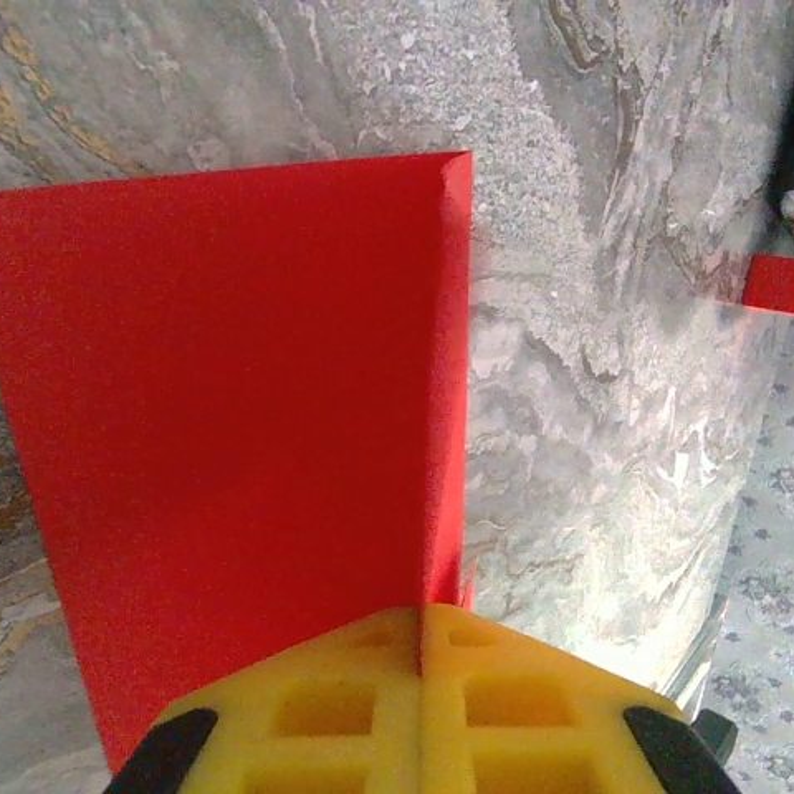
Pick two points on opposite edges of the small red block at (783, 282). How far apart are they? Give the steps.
Real span: about 2.9 cm
Opposite edges: (778, 311), (789, 257)
Span in the image = sqrt((789 - 778)^2 + (311 - 257)^2) = 55 px
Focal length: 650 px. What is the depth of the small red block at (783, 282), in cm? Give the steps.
Distance = focal length * real span / span in the image = 650 * 2.9 / 55 = 34.3 cm
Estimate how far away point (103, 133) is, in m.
0.08
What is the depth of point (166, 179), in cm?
8.8
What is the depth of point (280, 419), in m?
0.11
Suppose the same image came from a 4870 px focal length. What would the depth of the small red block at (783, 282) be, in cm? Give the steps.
Distance = focal length * real span / span in the image = 4870 * 2.9 / 55 = 256.8 cm
